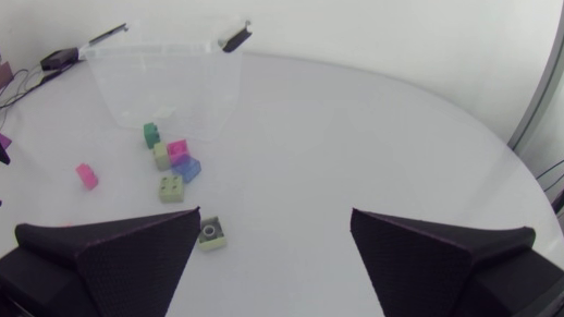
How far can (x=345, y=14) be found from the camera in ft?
1.899

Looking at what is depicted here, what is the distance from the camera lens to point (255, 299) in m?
0.231

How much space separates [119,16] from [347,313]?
3.524 feet

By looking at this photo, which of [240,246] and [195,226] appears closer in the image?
[195,226]

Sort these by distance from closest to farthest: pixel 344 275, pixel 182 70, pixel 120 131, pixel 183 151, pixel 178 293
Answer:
pixel 178 293 → pixel 344 275 → pixel 182 70 → pixel 183 151 → pixel 120 131

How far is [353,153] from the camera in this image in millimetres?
403

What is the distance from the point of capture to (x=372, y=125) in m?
0.467

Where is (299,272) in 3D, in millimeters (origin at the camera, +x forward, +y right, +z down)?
(256, 20, 128)

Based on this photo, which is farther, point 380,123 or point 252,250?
point 380,123

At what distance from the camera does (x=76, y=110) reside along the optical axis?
465mm

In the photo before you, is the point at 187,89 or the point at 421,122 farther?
the point at 421,122

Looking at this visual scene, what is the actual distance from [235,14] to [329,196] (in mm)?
598

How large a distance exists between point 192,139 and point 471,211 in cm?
49.4

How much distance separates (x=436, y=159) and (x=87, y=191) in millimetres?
612

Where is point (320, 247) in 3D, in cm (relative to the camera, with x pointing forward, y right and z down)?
(28.0, 4.6, 10.7)

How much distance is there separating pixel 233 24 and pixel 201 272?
404mm

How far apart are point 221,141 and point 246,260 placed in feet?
0.701

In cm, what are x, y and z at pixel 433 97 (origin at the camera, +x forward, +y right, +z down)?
(60.0, 43.7, -17.2)

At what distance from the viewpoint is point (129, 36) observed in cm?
40.0

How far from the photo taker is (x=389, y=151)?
41.3cm

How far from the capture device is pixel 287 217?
30.9 cm

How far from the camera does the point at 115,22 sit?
0.686 meters

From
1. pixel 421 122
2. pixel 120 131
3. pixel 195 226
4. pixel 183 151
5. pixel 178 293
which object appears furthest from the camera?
pixel 421 122
